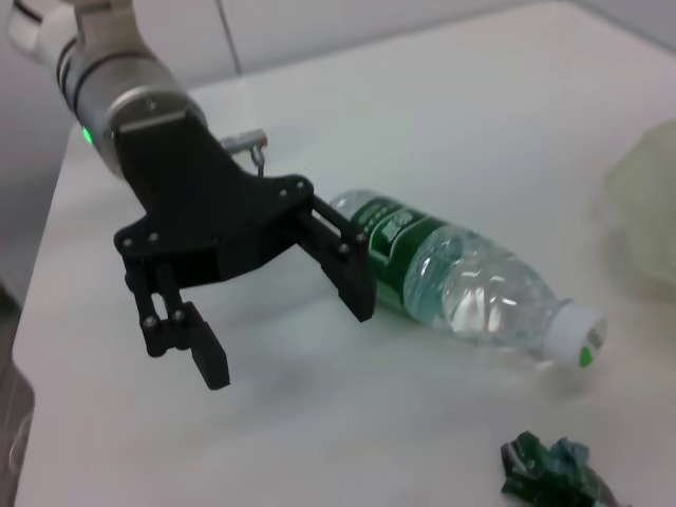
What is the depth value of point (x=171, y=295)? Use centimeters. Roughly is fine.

26 cm.

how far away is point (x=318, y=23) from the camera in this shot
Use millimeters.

744 mm.

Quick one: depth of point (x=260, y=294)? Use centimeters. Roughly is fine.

43 cm.

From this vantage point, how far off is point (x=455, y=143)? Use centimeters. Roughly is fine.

54 cm.

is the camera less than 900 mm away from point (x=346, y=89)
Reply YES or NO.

YES.

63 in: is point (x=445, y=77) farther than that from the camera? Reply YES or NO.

NO.

